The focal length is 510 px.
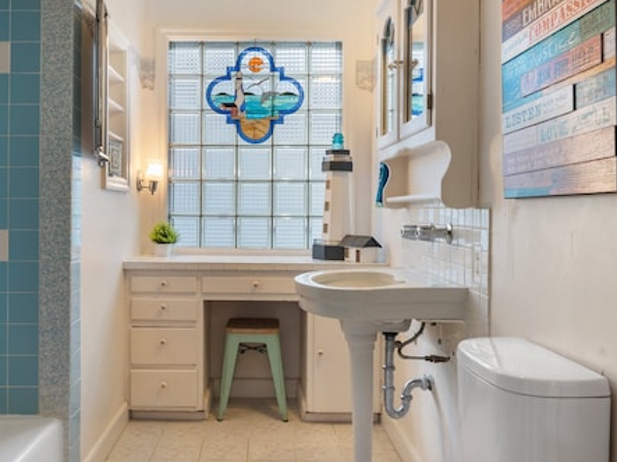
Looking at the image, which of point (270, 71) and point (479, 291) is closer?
point (479, 291)

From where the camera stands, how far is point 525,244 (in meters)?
1.27

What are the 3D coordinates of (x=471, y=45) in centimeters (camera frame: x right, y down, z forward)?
(47, -54, 153)

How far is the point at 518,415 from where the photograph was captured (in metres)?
0.96

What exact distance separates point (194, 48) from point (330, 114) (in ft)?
3.04

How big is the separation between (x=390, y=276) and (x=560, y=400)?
3.60ft

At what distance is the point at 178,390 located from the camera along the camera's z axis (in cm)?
257

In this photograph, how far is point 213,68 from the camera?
305cm

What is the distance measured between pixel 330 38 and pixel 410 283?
1825 millimetres

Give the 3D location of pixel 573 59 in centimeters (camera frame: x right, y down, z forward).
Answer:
(49, -32, 99)

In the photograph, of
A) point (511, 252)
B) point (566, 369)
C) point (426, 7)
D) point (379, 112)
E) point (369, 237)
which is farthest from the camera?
point (369, 237)

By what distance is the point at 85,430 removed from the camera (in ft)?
6.40

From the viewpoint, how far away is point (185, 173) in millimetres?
3042

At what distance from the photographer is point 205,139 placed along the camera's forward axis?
3050 millimetres

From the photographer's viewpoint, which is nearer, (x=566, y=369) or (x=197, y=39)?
(x=566, y=369)

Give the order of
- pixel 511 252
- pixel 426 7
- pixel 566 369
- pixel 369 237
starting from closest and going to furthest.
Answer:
pixel 566 369
pixel 511 252
pixel 426 7
pixel 369 237

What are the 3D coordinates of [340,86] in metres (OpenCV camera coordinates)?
(0.19, -0.87, 3.08)

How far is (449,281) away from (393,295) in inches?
10.4

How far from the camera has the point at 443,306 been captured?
63.6 inches

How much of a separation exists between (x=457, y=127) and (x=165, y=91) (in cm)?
197

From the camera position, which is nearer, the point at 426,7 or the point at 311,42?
the point at 426,7

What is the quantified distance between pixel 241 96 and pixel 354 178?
0.84 m

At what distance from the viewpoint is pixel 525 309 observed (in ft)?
4.16
